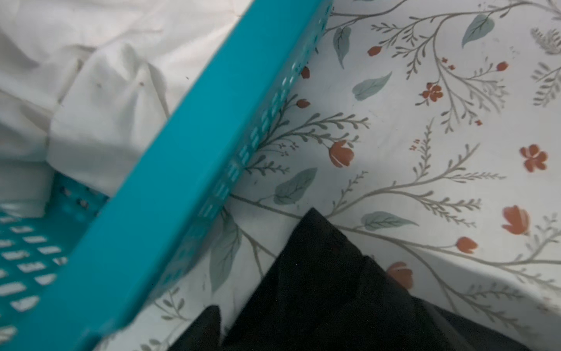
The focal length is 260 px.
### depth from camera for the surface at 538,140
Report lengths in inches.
5.5 inches

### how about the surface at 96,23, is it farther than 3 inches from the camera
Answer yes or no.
yes

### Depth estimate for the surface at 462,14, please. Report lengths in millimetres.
174 millimetres

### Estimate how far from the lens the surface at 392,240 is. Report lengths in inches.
5.6 inches

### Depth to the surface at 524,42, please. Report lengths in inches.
6.3 inches

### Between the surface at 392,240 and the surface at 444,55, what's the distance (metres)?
0.127 metres

